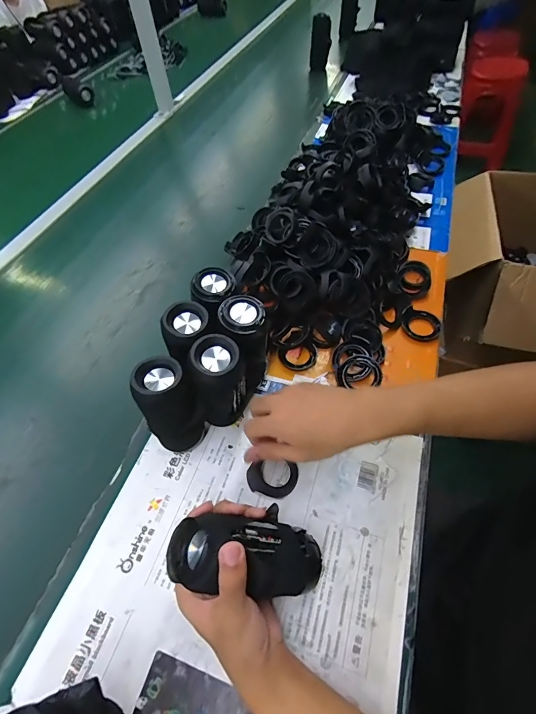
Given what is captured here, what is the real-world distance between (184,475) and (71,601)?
0.593ft

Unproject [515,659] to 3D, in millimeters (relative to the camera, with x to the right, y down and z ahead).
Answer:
(216, 264, 314)

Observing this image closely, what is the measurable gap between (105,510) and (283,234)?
0.514m

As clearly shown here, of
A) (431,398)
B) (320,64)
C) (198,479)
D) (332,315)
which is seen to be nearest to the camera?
(431,398)

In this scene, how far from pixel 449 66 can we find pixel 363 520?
1.573 meters

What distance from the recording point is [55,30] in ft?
4.695

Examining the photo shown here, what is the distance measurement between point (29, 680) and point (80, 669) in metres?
0.052

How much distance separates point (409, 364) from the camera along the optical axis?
578mm

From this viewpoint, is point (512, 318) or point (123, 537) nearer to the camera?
point (123, 537)

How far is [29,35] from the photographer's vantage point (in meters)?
1.495

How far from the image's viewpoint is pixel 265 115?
1259 millimetres

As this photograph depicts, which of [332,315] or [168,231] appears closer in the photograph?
[332,315]

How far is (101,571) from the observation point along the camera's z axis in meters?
0.424

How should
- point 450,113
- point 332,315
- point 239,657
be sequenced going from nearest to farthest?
point 239,657
point 332,315
point 450,113

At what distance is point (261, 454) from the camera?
0.422 m

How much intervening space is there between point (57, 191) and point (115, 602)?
144.2cm

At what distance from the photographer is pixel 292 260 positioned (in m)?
0.613

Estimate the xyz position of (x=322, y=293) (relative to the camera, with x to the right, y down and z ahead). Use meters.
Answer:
(0.089, -0.104, 0.585)

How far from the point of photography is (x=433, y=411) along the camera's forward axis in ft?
1.273

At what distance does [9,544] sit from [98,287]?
1225 millimetres

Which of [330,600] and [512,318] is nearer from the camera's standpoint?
[330,600]

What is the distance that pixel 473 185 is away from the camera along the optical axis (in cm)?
96.2

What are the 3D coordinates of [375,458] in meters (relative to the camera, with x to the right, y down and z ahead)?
(0.144, 0.136, 0.483)
